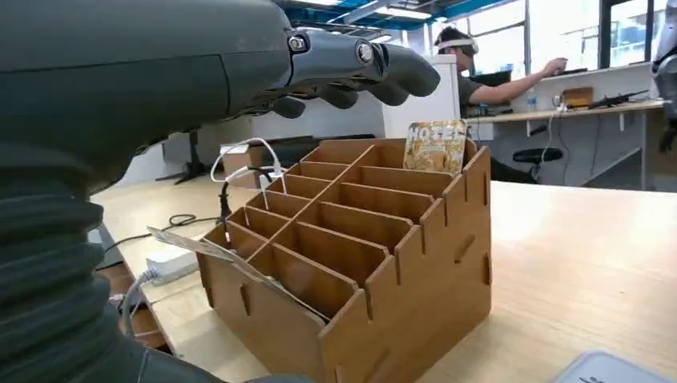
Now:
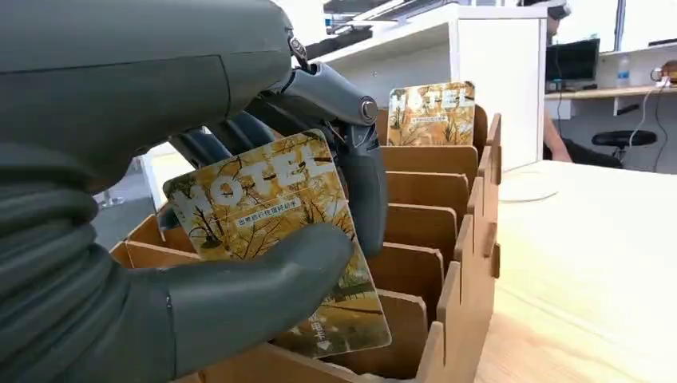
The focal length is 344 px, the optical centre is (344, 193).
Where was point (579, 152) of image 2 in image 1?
[500, 169]
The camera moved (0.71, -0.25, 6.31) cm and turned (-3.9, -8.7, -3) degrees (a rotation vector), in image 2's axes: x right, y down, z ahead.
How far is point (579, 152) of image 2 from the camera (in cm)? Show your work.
Match in image 1: (500, 169)
Lens distortion: small
With the camera's turn undone = (500, 169) rotated by (3.9, 8.7, 3) degrees = (571, 153)
Parallax in x = 571 - 579 = -8 px, too small to triangulate
Depth by eye ≈ 165.3 cm
